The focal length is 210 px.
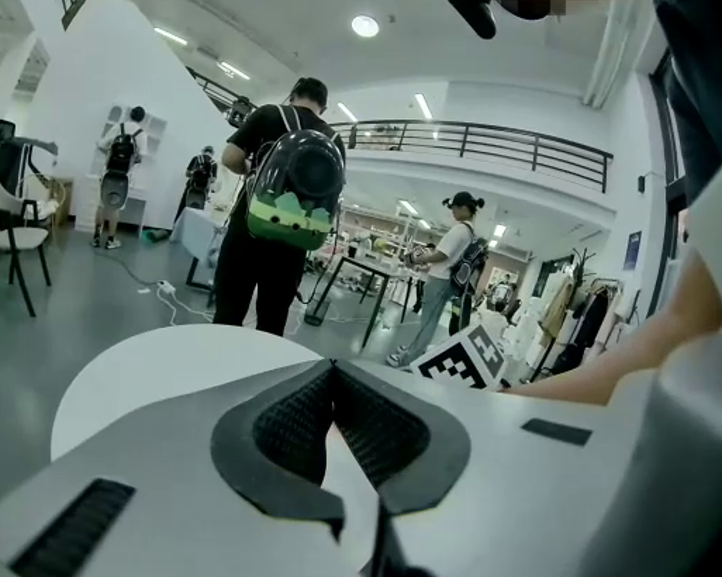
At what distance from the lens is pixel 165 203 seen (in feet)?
8.87

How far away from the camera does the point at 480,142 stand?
351.5 centimetres

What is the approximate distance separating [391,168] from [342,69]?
4.11m

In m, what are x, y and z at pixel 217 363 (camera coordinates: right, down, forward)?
(-0.275, 0.158, 0.361)

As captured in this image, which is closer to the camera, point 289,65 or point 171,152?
point 171,152

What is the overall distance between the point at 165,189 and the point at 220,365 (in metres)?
4.30

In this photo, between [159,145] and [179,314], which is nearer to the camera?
[179,314]

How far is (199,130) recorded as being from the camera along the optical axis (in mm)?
2614

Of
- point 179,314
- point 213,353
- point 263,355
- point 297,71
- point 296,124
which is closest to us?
point 213,353

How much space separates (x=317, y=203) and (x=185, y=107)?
4.31m

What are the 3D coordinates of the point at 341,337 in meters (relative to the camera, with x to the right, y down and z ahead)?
(-0.205, 0.526, 2.296)

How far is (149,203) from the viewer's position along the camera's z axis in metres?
2.45

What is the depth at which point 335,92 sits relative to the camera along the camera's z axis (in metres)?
5.52

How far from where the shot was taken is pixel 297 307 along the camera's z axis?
2.51 metres

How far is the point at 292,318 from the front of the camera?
7.245 ft

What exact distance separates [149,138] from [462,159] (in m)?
5.56

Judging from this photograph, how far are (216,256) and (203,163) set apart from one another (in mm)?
2534

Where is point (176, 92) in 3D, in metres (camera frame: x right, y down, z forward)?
(-3.087, -3.297, 1.871)

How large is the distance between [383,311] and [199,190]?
12.115 ft

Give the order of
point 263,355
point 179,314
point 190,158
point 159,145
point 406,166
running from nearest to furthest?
point 263,355 < point 179,314 < point 159,145 < point 190,158 < point 406,166

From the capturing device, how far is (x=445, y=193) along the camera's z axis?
4.40 m

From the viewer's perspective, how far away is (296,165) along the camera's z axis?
22.90 inches

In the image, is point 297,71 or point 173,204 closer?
point 173,204
